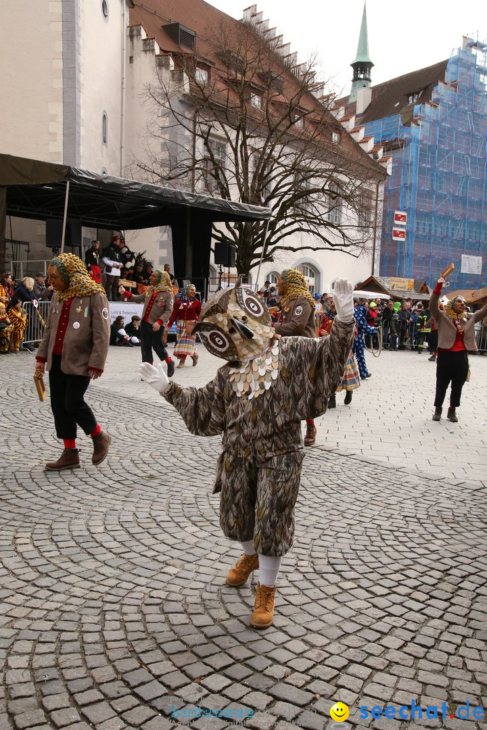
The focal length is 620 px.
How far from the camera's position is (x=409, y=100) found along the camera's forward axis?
4856 cm

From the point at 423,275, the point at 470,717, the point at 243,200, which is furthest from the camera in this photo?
the point at 423,275

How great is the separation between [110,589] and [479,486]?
368cm

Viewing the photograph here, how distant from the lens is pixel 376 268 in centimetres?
4094

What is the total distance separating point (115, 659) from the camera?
2.78 metres

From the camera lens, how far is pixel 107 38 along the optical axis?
25766 mm

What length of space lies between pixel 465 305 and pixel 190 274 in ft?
43.3

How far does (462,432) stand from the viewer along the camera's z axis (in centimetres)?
816

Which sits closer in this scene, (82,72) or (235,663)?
(235,663)

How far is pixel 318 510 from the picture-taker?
15.8ft

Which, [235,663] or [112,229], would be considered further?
[112,229]

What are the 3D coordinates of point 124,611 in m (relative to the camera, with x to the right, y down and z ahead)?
(-0.62, 1.28, 3.21)

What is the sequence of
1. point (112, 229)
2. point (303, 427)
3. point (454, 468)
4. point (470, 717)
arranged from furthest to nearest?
point (112, 229)
point (303, 427)
point (454, 468)
point (470, 717)

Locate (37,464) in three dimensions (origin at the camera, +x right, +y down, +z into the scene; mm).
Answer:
(-1924, 926, 5789)

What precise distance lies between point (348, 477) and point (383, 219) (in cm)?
3674

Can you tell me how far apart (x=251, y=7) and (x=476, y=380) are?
33171 mm

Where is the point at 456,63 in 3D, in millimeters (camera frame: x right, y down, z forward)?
(14742, -20929, 42938)

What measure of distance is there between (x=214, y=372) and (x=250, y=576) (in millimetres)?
8736

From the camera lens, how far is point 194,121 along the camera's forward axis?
25406 mm

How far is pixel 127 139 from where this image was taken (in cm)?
2845

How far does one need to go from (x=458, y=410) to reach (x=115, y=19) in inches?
958

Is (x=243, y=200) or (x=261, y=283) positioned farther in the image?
(x=261, y=283)

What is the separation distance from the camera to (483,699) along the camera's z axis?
102 inches
